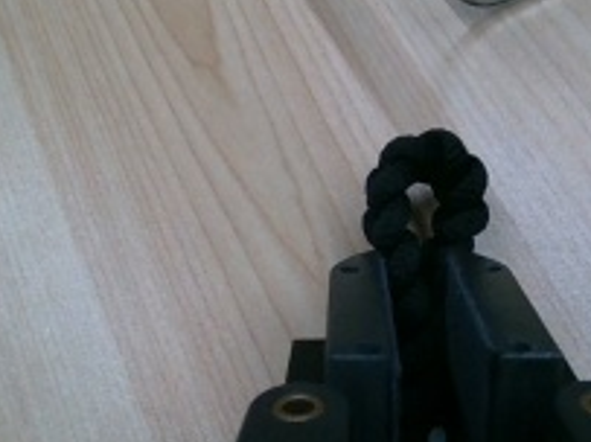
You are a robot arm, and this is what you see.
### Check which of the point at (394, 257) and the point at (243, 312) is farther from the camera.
point at (243, 312)

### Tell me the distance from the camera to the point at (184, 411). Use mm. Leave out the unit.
111

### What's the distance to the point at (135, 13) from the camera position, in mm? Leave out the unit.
148

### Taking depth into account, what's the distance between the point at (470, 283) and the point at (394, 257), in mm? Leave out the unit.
14

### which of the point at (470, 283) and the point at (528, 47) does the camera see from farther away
point at (528, 47)

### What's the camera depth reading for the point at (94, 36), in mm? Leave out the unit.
147

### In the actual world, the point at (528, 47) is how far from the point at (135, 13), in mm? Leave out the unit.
87

